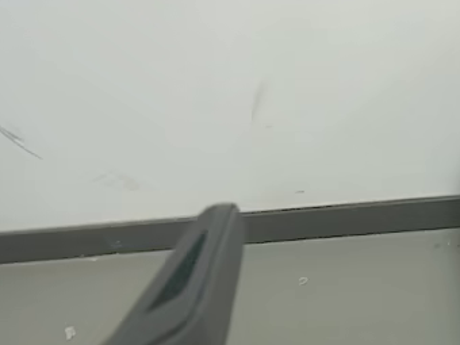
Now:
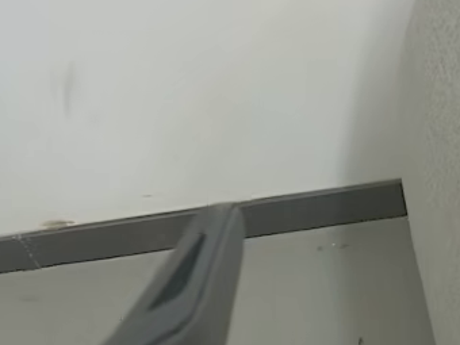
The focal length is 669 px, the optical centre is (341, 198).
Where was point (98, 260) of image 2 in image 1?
[252, 244]
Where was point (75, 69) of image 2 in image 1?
[265, 85]
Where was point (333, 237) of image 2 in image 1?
[448, 237]
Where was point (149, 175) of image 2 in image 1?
[306, 174]
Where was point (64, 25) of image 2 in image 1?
[264, 50]
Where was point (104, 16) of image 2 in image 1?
[296, 45]
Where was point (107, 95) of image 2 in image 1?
[286, 106]
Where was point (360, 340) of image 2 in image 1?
out of view
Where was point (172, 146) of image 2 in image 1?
[328, 151]
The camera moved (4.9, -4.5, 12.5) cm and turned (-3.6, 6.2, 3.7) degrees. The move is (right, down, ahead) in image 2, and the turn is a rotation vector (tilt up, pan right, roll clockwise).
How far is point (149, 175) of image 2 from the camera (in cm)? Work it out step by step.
In image 1: (306, 174)
Lens distortion: small
Corrected for the turn = (306, 174) rotated by (3.6, -6.2, -3.7) degrees = (230, 136)
Shift in x = 230 - 149 = 81 px
Pixels from centre = 230 - 341 = -111 px
Depth = (focal length * move right - pixels from centre * move ahead) / shift = (669 * 4.9 - (-111) * 12.5) / 81 = (3278.1 - (-1387.5)) / 81 = 4665.6 / 81 = 57.6 cm
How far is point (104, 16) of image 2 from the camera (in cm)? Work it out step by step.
In image 1: (296, 45)
Lens distortion: small
Corrected for the turn = (296, 45) rotated by (3.6, -6.2, -3.7) degrees = (210, 3)
Shift in x = 210 - 104 = 106 px
Pixels from centre = 210 - 341 = -131 px
Depth = (focal length * move right - pixels from centre * move ahead) / shift = (669 * 4.9 - (-131) * 12.5) / 106 = (3278.1 - (-1637.5)) / 106 = 4915.6 / 106 = 46.4 cm
